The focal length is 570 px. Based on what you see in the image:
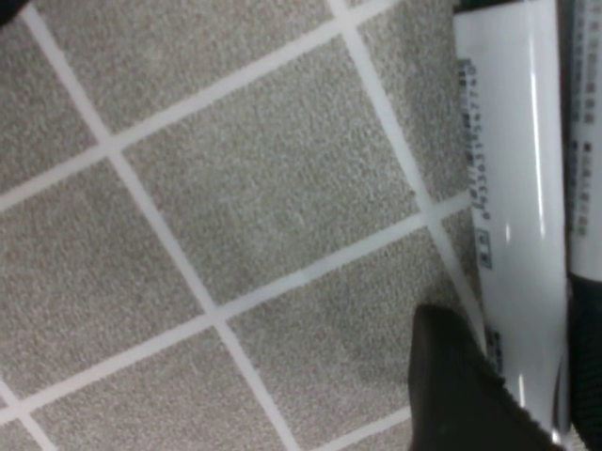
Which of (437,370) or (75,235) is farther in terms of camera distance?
(75,235)

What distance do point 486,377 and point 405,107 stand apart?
4.7cm

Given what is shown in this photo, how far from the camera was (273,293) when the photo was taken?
111 mm

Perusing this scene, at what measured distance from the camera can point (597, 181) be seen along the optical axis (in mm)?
93

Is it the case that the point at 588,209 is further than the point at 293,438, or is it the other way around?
the point at 293,438

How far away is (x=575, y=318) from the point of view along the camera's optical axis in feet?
0.34

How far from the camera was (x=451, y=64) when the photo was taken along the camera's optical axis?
9.7 centimetres

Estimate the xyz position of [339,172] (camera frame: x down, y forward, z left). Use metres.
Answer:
(-0.011, 0.103, -0.008)

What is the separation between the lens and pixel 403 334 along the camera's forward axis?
11.4cm

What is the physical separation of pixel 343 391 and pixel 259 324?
0.076 ft

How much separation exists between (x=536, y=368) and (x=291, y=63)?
0.07 m

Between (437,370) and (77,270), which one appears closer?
(437,370)

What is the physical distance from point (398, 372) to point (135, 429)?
5.6 centimetres

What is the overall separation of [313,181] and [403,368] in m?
0.04

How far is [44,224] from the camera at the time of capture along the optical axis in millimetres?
105

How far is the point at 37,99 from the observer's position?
9.8 centimetres

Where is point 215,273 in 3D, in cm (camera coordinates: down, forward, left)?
(0.8, 10.9, 1.5)

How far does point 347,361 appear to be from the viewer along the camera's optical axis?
4.57 inches

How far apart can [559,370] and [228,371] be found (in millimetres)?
62

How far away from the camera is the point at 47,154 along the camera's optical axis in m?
0.10

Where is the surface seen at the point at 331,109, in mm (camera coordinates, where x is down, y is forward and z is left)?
(-22, 99, -6)
